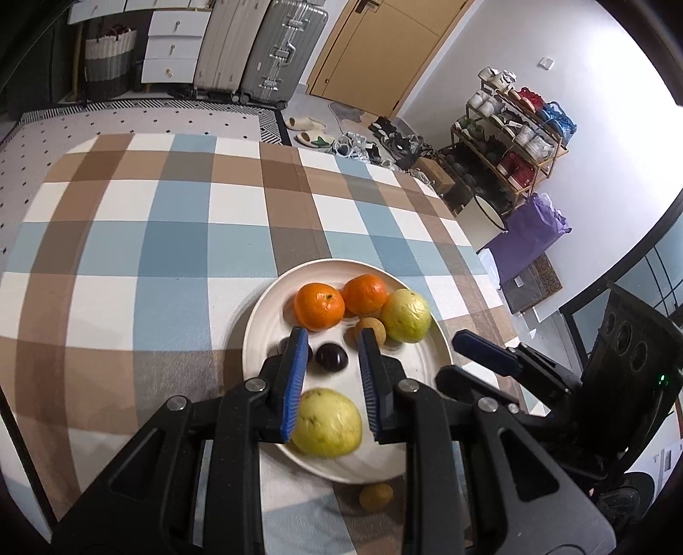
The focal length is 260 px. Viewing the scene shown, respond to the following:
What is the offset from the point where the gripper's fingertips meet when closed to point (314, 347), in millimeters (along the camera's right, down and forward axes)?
(-16, 32, 78)

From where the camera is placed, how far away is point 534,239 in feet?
3.425

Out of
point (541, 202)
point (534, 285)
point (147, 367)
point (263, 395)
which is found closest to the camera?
point (263, 395)

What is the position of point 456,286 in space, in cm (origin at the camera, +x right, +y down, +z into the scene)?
(17.9, 2.8, 35.7)

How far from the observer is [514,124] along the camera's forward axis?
1035mm

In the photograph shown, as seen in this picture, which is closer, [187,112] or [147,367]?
[147,367]

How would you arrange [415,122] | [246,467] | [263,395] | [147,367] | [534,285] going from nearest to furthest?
[246,467] < [263,395] < [147,367] < [534,285] < [415,122]

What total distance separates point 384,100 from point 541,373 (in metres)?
2.497

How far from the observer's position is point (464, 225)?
3.960ft

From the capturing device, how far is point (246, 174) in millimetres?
300

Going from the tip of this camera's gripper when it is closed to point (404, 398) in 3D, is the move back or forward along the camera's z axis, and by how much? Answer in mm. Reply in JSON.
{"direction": "back", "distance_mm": 53}

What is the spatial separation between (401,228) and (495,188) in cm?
136.2

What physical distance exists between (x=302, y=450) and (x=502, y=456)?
127mm

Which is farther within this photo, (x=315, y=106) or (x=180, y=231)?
(x=315, y=106)

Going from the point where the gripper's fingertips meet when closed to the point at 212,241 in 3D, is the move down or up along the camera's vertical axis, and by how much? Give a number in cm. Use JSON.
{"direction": "up", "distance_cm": 5.9}

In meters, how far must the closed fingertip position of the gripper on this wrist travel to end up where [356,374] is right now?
0.099

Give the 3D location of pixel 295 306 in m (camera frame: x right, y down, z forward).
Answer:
(-0.031, 0.031, 0.205)

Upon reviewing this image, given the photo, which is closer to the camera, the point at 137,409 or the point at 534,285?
the point at 137,409

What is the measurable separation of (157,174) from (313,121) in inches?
55.10

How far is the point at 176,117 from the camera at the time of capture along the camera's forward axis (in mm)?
991

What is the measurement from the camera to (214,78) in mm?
1110

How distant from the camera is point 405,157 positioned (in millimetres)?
1561

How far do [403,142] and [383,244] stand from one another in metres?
1.631

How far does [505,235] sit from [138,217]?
1.479 metres

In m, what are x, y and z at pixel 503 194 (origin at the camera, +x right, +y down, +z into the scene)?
(1.019, -0.435, 1.301)

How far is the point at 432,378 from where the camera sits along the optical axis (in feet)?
0.763

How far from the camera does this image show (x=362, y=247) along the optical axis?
0.313 meters
